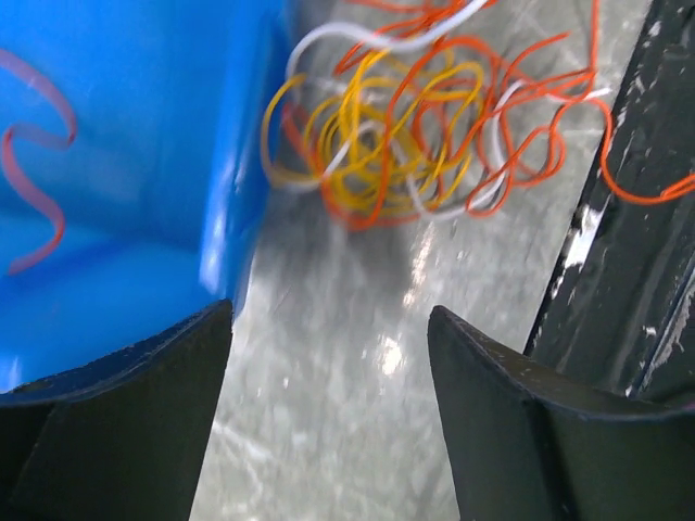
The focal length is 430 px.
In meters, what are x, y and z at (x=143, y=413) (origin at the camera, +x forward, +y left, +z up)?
(0.086, 0.041, -0.031)

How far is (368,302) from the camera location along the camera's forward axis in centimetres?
21.5

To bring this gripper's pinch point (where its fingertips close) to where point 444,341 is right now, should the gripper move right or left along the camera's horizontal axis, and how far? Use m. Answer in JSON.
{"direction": "right", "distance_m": 0.035}

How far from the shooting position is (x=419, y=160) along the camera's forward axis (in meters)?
0.198

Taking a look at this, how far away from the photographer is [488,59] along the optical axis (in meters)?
0.188

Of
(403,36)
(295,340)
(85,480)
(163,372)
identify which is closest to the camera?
(85,480)

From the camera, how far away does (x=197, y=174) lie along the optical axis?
0.198 metres

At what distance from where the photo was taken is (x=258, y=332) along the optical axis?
0.219 meters

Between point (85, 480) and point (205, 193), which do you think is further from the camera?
point (205, 193)

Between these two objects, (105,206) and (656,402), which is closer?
(105,206)

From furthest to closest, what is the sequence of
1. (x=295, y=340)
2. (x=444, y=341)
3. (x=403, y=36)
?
(x=295, y=340)
(x=403, y=36)
(x=444, y=341)

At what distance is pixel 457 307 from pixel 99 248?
0.172m

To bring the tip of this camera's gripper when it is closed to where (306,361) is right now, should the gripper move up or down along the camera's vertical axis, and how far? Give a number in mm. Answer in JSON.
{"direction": "down", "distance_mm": 34}

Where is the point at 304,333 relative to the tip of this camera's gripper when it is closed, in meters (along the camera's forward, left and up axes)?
(0.069, 0.015, -0.019)

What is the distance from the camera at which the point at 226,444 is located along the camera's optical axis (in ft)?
0.768

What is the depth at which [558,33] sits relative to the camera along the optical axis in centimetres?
18.6

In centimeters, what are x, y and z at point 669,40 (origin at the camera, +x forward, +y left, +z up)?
(18.5, -14.2, 9.8)

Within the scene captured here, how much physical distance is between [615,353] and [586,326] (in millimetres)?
22

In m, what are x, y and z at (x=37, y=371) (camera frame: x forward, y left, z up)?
(0.107, 0.078, -0.028)

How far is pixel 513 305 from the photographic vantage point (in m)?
0.215

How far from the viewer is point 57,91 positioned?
0.620ft

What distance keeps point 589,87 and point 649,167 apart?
0.048 meters

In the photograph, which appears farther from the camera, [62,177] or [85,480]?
[62,177]

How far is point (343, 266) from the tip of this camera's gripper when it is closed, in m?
0.063

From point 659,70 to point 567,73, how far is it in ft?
0.134

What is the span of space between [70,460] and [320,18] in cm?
18.5
